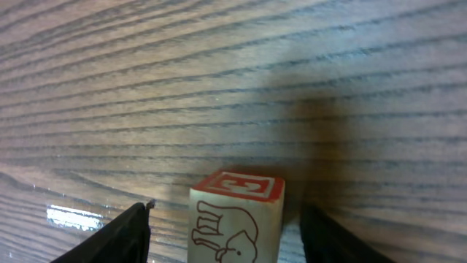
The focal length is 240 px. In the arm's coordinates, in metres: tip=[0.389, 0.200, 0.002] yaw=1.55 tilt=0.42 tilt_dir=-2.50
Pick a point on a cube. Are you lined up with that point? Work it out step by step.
Cube: at (236, 199)
Spot straight below the gripper: (230, 217)
Offset right in the picture: about 0.006 m
Offset up in the picture: about 0.015 m
Picture right, in the arm's axes = (cos(yaw), sin(yaw)) = (cos(1.55), sin(1.55)) = (0.021, 1.000)
Picture up, in the arm's axes = (-sin(yaw), cos(yaw)) = (-1.000, 0.021)
Move = offset right * picture right + offset up * picture up = 0.006 * (0.021, 1.000) + 0.015 * (-1.000, 0.021) = (-0.015, 0.006) m
Goal = tip + move = (0.389, 0.200) + (-0.015, 0.006) = (0.374, 0.206) m
Length of the move = sqrt((-0.015)^2 + 0.006^2) = 0.016 m
Lined up (within 0.02 m)? 0.016 < 0.02, so yes
